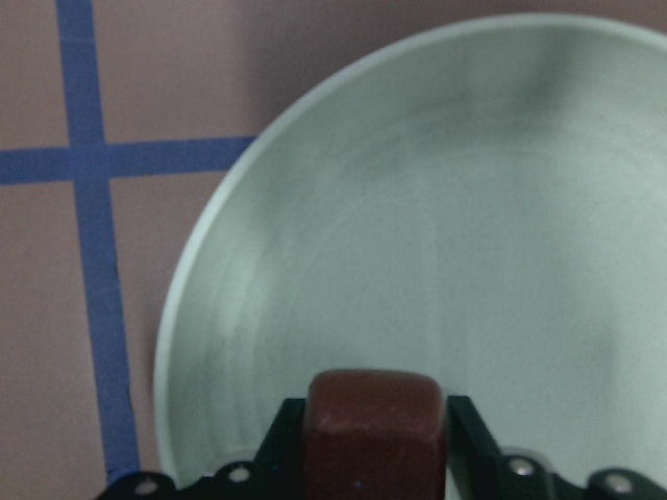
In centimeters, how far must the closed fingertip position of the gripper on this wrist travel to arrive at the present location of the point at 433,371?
2.8

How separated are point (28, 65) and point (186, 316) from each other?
3.38 inches

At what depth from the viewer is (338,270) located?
146 mm

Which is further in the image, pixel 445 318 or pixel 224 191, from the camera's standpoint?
pixel 445 318

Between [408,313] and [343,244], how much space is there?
0.03 meters

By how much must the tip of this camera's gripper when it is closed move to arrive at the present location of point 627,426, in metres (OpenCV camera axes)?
(0.085, 0.001, 0.000)

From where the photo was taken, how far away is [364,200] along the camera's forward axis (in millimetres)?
145

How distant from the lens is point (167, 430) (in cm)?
11.9

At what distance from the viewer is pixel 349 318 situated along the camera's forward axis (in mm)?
147

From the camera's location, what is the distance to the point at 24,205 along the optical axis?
0.14 meters

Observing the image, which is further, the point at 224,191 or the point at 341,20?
the point at 341,20

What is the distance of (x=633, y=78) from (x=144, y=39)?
0.466ft

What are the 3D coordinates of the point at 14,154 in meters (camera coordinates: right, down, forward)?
(-0.092, -0.027, 0.136)

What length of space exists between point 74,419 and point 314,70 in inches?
4.96

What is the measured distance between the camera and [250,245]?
0.13 metres

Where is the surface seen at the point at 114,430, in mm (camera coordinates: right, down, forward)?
(-67, 54, 143)

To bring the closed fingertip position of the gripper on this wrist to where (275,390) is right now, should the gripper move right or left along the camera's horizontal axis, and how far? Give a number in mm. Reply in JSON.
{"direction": "left", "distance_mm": 30}

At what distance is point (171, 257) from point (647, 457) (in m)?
0.17

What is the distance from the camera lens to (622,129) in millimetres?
146

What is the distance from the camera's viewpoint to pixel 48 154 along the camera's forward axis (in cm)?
13.7

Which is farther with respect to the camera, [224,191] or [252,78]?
[252,78]

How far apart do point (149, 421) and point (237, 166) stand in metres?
0.08

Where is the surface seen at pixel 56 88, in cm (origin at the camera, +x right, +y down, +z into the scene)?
(-8.0, -4.6, 13.7)

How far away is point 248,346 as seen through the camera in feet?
0.46
